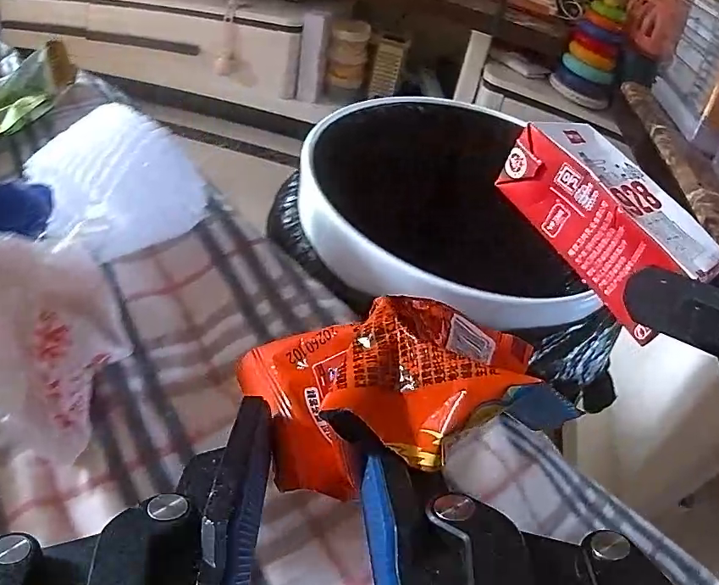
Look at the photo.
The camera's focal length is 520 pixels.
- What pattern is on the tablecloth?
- It has a plaid pattern of dark and reddish stripes on a pale background.
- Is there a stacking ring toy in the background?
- Yes, a colorful one.
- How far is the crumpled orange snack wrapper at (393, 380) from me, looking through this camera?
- About 11cm from the camera.
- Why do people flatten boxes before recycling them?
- Flattened boxes take up less room, so more fits in the recycling container.
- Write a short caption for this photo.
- A gripper tidies up packaging beside an open trash bin.
